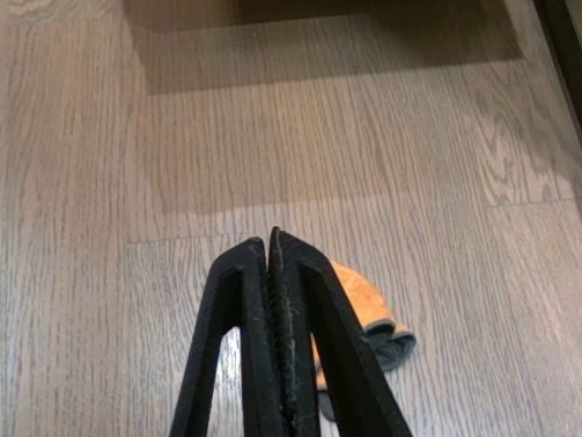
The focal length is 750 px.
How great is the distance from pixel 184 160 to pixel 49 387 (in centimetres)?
28.9

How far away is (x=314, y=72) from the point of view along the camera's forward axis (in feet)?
2.952

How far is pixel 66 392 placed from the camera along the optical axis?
69.5 centimetres

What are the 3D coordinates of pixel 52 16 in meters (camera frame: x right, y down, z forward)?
(-0.299, -0.249, 0.907)

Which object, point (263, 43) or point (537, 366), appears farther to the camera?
point (263, 43)

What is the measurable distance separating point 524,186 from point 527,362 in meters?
0.204

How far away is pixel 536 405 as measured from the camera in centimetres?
74.0

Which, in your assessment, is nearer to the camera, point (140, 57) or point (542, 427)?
point (542, 427)

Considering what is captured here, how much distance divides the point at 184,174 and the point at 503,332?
0.374m

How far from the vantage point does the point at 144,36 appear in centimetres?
90.3

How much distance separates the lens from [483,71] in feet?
3.038

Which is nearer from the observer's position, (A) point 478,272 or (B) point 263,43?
(A) point 478,272

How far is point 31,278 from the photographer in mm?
747

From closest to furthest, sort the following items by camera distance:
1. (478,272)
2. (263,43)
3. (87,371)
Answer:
(87,371)
(478,272)
(263,43)

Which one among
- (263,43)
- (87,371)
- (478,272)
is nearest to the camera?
(87,371)

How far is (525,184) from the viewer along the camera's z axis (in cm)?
85.8

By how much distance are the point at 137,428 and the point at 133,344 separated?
0.084 m

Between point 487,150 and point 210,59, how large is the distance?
33.7 centimetres

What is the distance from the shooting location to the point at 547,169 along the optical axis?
87.0 centimetres

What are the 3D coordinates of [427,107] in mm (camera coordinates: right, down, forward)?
(149, -128, 893)

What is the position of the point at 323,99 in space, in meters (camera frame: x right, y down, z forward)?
(0.030, -0.138, 0.883)

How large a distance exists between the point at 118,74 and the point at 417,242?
0.394m

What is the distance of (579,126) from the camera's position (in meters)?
0.902
